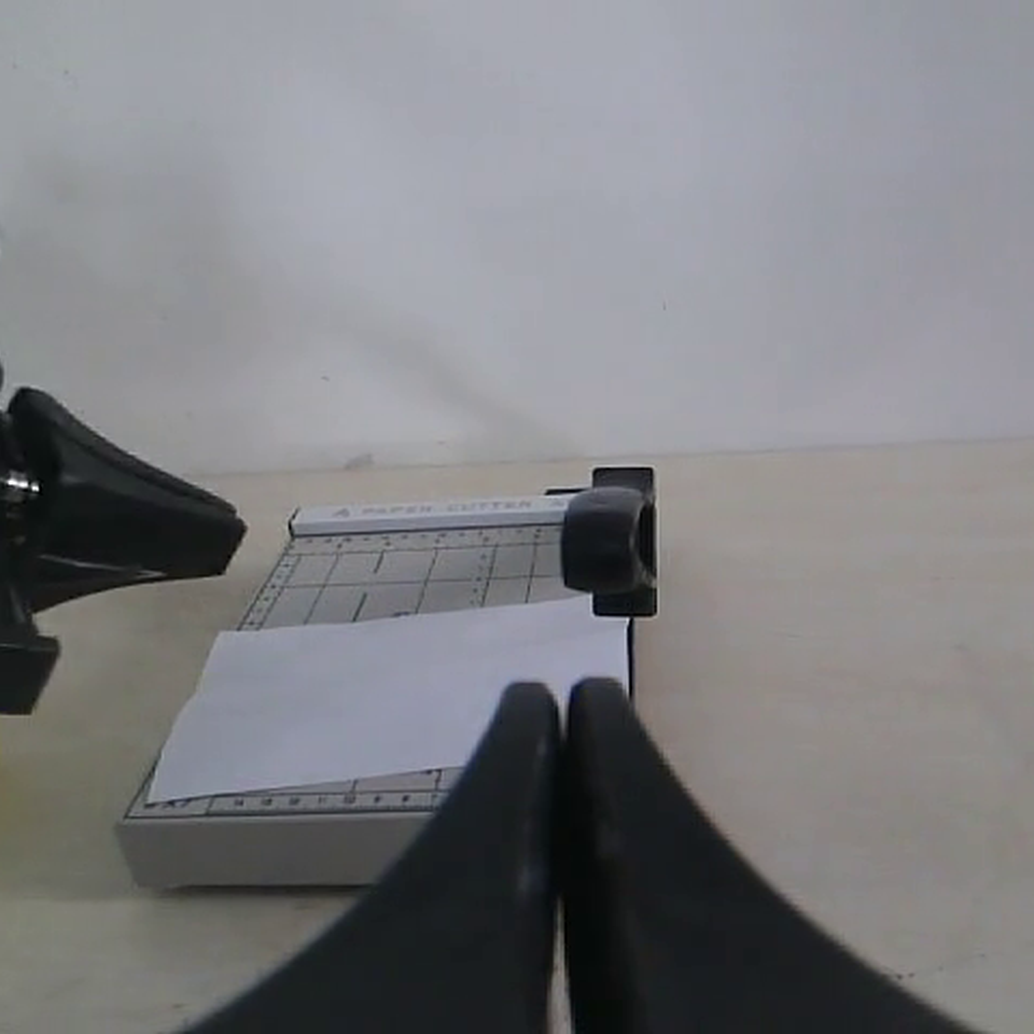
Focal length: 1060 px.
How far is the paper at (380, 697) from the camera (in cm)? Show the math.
True size ~ 18.2 cm
Edges: (178, 719), (628, 671)
Apparent size = sqrt((628 - 178)**2 + (719 - 671)**2) = 453 px
Distance = focal length * true size / apparent size = 1060 * 18.2 / 453 = 42.6 cm
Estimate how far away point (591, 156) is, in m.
0.61
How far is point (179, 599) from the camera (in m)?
0.59
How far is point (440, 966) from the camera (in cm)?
6.6
